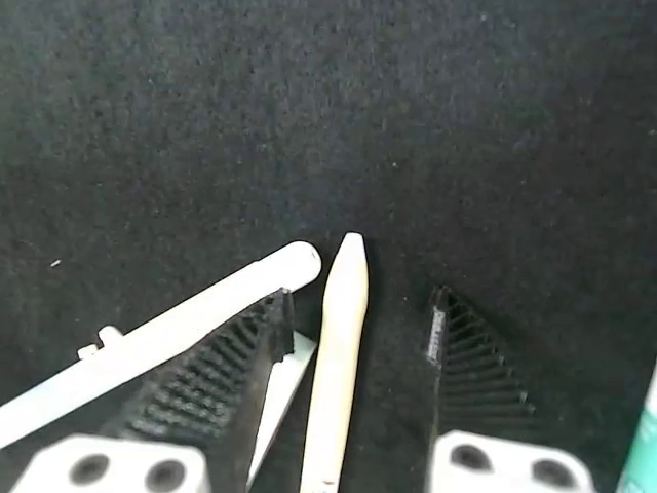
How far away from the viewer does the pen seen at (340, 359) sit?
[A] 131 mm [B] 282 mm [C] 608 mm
[A] 131 mm

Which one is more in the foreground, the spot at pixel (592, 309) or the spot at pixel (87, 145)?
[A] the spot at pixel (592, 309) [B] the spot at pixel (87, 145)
[A] the spot at pixel (592, 309)

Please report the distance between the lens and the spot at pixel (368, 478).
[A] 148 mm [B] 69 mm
[A] 148 mm

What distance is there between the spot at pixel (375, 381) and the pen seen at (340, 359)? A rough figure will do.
17 mm

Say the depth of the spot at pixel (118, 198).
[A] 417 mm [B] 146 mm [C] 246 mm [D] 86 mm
[B] 146 mm

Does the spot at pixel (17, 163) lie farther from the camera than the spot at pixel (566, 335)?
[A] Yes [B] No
[A] Yes

